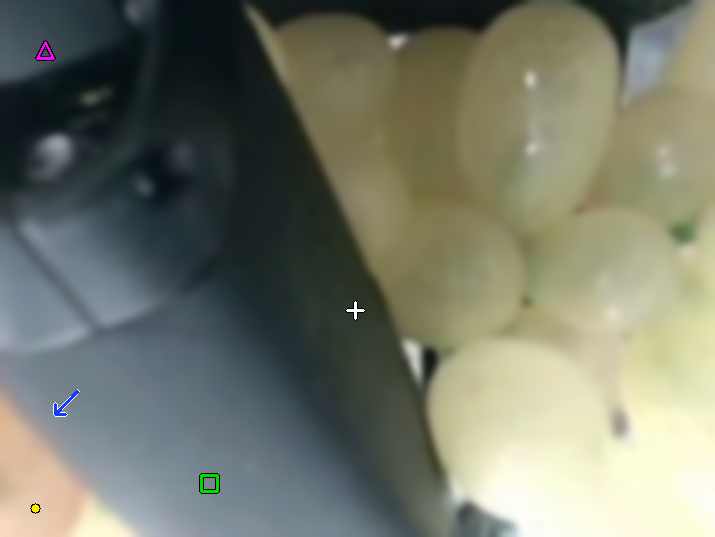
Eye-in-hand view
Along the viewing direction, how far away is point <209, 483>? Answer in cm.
around 7 cm
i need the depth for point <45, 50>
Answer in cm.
around 5 cm
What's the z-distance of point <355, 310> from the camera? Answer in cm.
around 8 cm
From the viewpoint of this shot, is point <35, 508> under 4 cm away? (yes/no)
no
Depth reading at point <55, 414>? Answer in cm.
around 6 cm
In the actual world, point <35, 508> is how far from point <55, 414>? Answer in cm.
around 2 cm
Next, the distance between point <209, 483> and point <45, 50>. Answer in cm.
around 4 cm
